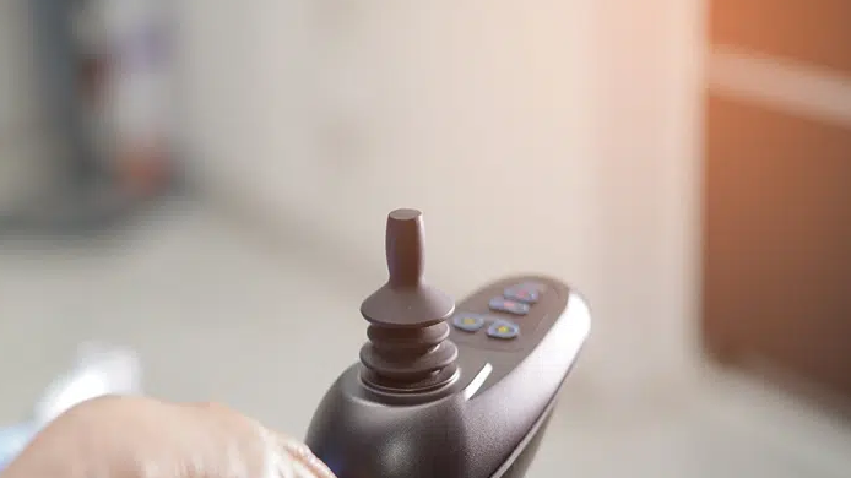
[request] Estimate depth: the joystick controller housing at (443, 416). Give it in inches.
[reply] 31.0 in.
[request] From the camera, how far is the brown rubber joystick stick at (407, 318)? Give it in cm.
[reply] 77.9 cm.
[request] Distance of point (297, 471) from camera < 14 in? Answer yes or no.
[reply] No.
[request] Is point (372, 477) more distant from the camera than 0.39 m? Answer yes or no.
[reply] Yes.
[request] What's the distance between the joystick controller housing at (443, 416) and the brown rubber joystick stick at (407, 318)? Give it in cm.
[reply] 4.0 cm.
